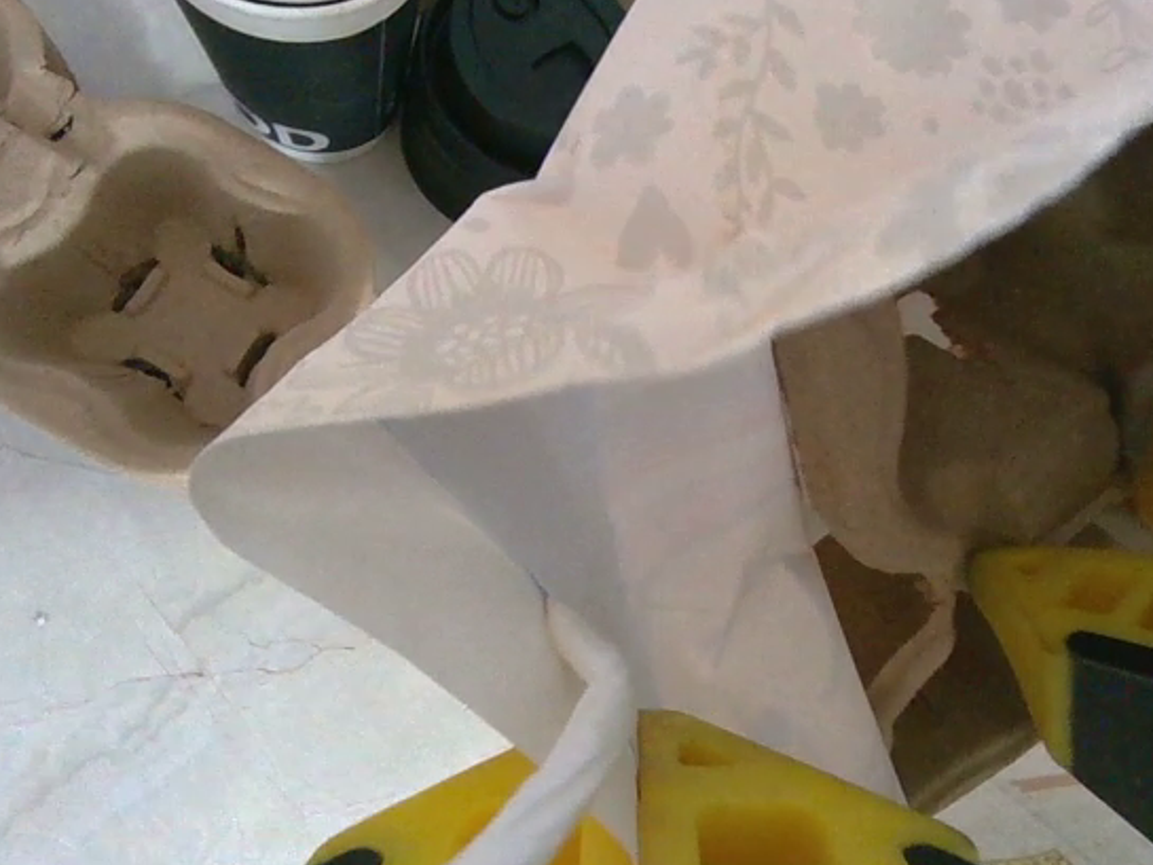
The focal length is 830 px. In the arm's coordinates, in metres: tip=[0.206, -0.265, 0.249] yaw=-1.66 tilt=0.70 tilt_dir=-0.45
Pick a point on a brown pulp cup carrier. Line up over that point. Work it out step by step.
Brown pulp cup carrier: at (161, 263)
Going straight down, the gripper lands at: (455, 657)
Offset right in the picture: about -0.106 m
Offset up in the picture: about 0.133 m
Picture right, in the arm's axes = (cos(yaw), sin(yaw)) = (cos(-1.66), sin(-1.66)) = (-0.089, -0.996)
Picture up, in the arm's axes = (-sin(yaw), cos(yaw)) = (0.996, -0.089)
Move = offset right * picture right + offset up * picture up = -0.106 * (-0.089, -0.996) + 0.133 * (0.996, -0.089) = (0.142, 0.094) m
New position = tip + move = (0.206, -0.265) + (0.142, 0.094) = (0.348, -0.171) m
Distance to move = sqrt(0.142^2 + 0.094^2) = 0.170 m
Lined up already (within 0.02 m)? 0.170 >= 0.02, so no
